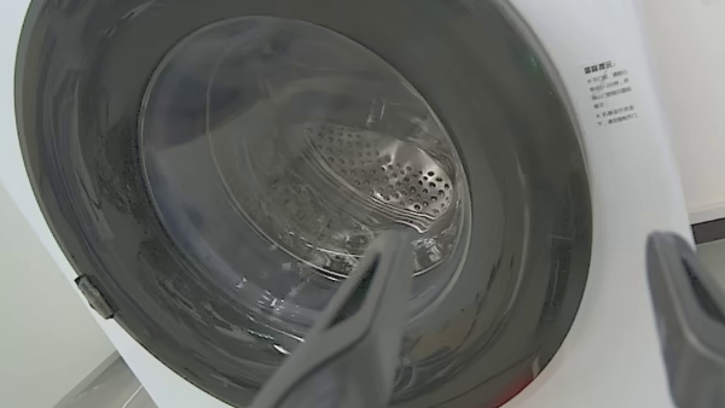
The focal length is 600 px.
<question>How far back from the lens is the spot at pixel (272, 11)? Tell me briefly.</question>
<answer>45.9 cm from the camera.</answer>
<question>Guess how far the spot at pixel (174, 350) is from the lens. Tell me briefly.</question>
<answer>63.6 cm, roughly.</answer>
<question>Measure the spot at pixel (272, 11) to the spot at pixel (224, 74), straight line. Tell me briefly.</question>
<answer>I'd say 9.9 cm.</answer>
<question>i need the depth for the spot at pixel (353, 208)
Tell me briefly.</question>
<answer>Somewhere near 58.1 cm.</answer>
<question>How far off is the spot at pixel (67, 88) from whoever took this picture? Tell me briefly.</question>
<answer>The camera is 54.6 cm from the spot at pixel (67, 88).</answer>
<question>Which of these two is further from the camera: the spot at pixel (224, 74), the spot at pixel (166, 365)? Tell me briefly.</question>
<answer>That's the spot at pixel (166, 365).</answer>
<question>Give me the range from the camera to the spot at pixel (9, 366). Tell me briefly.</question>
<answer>Estimated at 138.0 cm.</answer>
